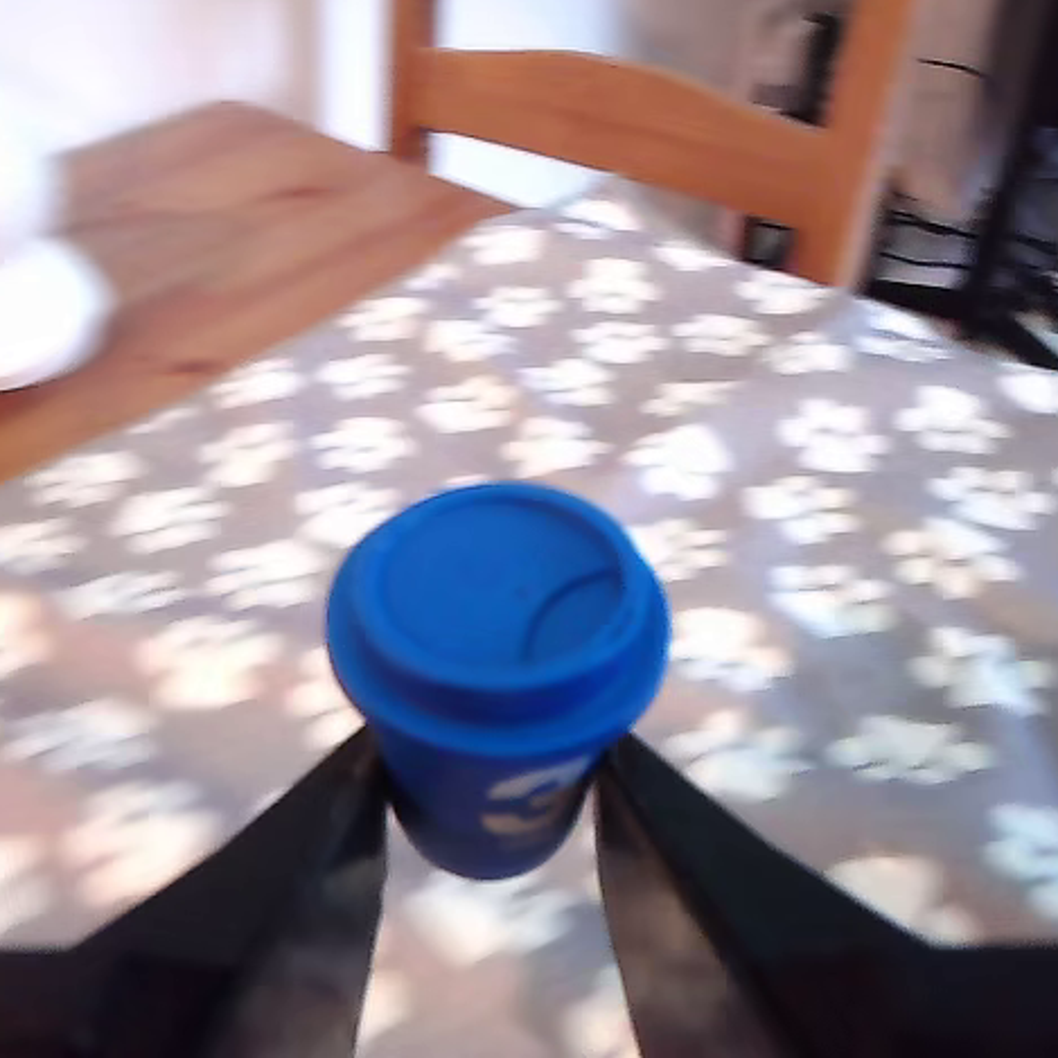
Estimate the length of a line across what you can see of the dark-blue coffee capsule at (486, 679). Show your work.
Real size ≈ 3.2 cm
Edges: (372, 731), (666, 599)
Apparent size = √((666 - 372)² + (731 - 599)²) = 322 px
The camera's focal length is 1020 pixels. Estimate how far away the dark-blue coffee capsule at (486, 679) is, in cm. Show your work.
Distance = focal length × real size / apparent size = 1020 × 3.2 / 322 = 10.1 cm
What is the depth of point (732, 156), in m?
0.583
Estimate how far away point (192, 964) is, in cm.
7.1
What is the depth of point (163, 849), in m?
0.262
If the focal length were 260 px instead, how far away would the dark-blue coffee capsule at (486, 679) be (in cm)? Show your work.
Distance = focal length × real size / apparent size = 260 × 3.2 / 322 = 2.6 cm
